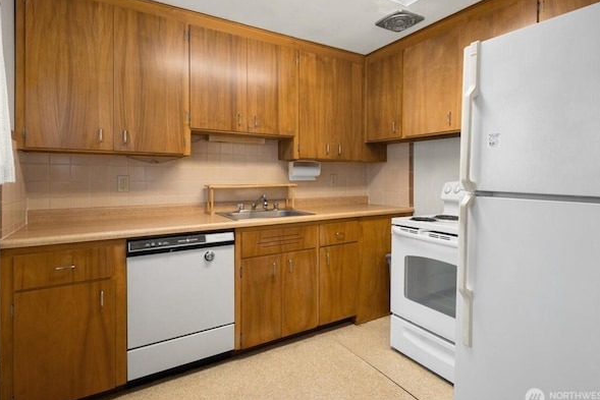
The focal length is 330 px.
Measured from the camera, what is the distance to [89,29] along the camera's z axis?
6.47 ft

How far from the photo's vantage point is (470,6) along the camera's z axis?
2264mm

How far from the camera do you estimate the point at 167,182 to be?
8.28ft

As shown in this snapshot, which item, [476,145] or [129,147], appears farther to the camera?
[129,147]

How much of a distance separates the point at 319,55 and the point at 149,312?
7.90 ft

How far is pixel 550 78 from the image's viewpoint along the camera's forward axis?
44.6 inches

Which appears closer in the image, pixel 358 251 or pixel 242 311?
pixel 242 311

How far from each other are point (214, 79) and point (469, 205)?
1916 mm

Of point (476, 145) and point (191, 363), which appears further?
point (191, 363)

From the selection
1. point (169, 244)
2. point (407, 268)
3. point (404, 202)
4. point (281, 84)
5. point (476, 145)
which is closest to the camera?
point (476, 145)

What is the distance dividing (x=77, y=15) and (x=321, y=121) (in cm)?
186

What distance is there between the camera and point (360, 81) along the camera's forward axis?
3.16m

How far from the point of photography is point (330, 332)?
2627 millimetres

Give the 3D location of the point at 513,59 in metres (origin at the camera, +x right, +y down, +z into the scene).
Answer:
(0.81, -0.53, 1.24)

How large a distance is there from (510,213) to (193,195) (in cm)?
216

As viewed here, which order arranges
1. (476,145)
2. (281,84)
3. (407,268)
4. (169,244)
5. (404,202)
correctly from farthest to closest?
1. (404,202)
2. (281,84)
3. (407,268)
4. (169,244)
5. (476,145)

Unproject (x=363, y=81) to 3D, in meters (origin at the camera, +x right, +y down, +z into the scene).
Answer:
(0.61, -1.15, 3.19)

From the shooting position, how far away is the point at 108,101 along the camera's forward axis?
204 centimetres

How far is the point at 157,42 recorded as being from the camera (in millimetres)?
2178

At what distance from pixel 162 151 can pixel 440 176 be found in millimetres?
2257

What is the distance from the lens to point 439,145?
9.47ft

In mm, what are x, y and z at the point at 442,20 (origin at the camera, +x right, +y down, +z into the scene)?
(1068, -1342, 2460)

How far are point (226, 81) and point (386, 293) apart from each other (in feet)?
7.20
